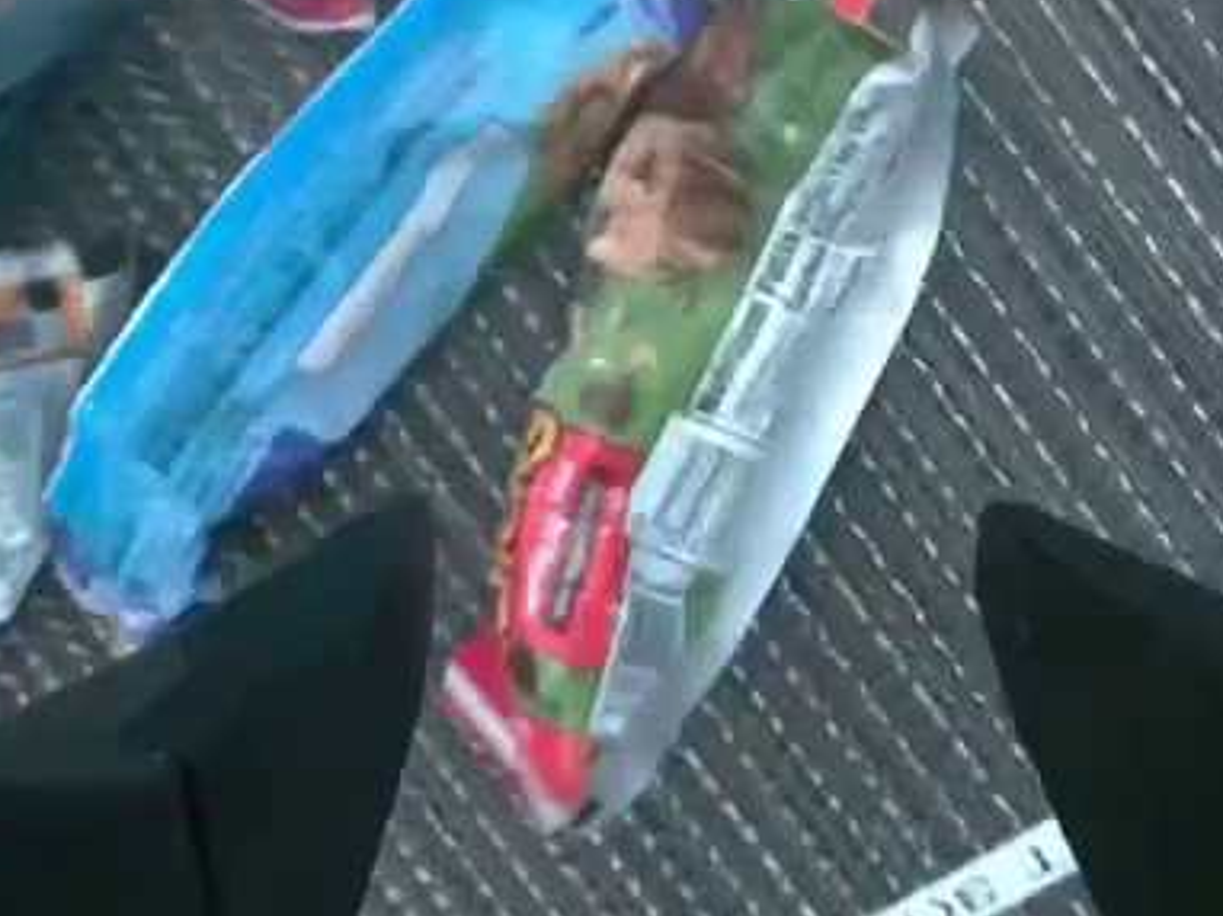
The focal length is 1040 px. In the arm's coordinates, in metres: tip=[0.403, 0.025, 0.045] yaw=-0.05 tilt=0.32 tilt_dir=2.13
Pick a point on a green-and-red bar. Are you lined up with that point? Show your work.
Green-and-red bar: pixel (709, 437)
Where the gripper would land: (747, 484)
Error right in the image ≈ -0.005 m
Error up in the image ≈ 0.007 m
Image right, in the arm's axes = (cos(yaw), sin(yaw)) = (cos(-0.05), sin(-0.05)) = (0.999, -0.050)
Image up, in the arm's axes = (-sin(yaw), cos(yaw)) = (0.050, 0.999)
Move = error right × image right + error up × image up = -0.005 × (0.999, -0.050) + 0.007 × (0.050, 0.999) = (-0.005, 0.007) m
Goal = tip + move = (0.403, 0.025) + (-0.005, 0.007) = (0.398, 0.032) m
Distance to move = √((-0.005)² + 0.007²) = 0.009 m
Lined up (within 0.02 m)? 0.009 < 0.02, so yes
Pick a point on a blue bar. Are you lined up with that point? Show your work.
Blue bar: pixel (360, 277)
Where the gripper would land: (747, 484)
Error right in the image ≈ -0.054 m
Error up in the image ≈ 0.027 m
Image right, in the arm's axes = (cos(yaw), sin(yaw)) = (cos(-0.05), sin(-0.05)) = (0.999, -0.050)
Image up, in the arm's axes = (-sin(yaw), cos(yaw)) = (0.050, 0.999)
Move = error right × image right + error up × image up = -0.054 × (0.999, -0.050) + 0.027 × (0.050, 0.999) = (-0.053, 0.030) m
Goal = tip + move = (0.403, 0.025) + (-0.053, 0.030) = (0.350, 0.055) m
Distance to move = √((-0.053)² + 0.030²) = 0.061 m
Lined up (within 0.02 m)? 0.061 ≥ 0.02, so no
